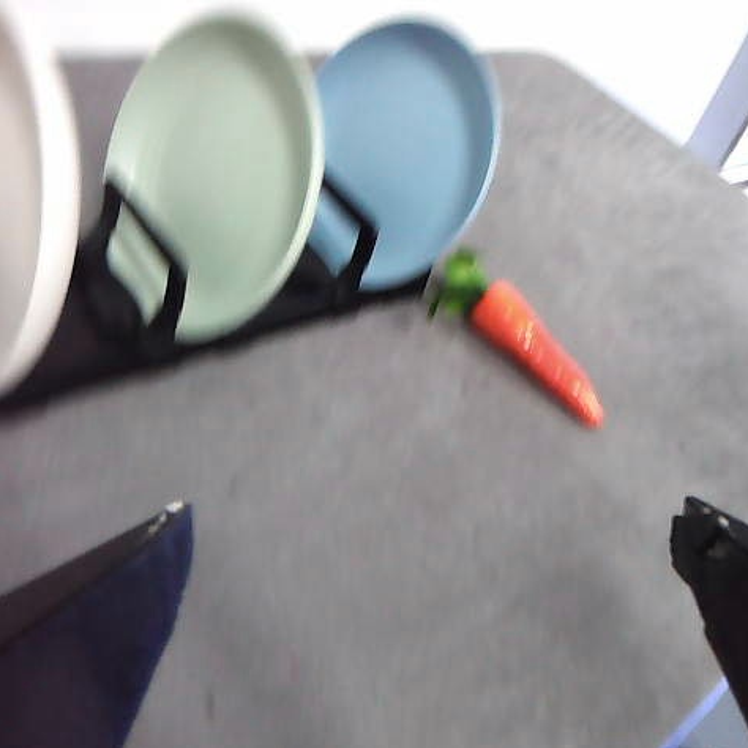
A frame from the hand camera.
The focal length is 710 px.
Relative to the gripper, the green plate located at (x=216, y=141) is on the left.
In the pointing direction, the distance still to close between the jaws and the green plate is thirty-nine centimetres.
